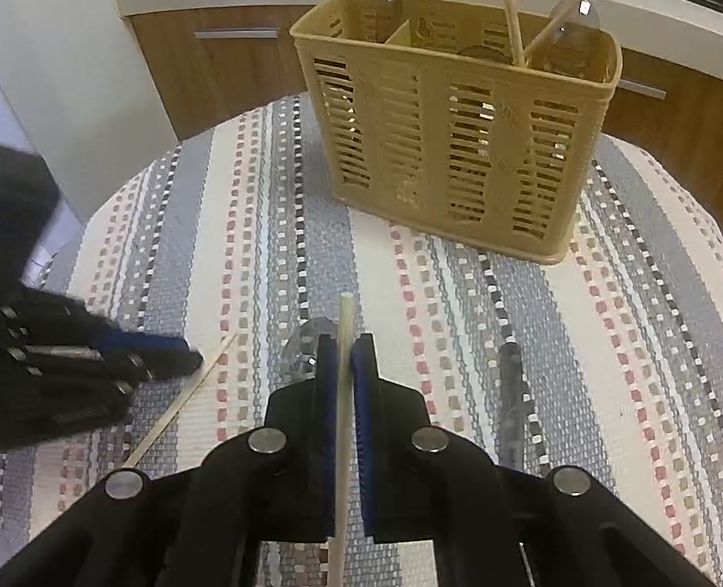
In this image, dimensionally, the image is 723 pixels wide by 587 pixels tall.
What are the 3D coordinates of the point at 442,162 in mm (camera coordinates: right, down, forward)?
(49, -77, 261)

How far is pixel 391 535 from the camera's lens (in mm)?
73

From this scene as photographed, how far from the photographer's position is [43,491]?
0.773 ft

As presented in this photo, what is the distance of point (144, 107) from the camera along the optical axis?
0.673 meters

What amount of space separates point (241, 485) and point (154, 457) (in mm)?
221

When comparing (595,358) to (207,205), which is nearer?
(595,358)

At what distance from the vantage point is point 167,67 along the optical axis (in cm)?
62.6

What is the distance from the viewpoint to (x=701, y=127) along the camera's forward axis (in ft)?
1.273

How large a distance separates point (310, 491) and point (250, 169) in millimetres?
348

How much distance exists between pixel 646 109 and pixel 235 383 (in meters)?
0.492

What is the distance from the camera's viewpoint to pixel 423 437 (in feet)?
0.273

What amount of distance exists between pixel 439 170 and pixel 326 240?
10.2 centimetres

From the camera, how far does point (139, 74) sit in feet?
2.073

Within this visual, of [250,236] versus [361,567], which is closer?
[361,567]

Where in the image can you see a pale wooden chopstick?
(341,449)

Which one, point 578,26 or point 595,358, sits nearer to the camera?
point 578,26

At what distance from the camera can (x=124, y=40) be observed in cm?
57.2

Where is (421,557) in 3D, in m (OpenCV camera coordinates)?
(0.032, 0.138, 0.208)

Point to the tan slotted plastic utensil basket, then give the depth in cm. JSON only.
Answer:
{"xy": [459, 131], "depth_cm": 23.4}
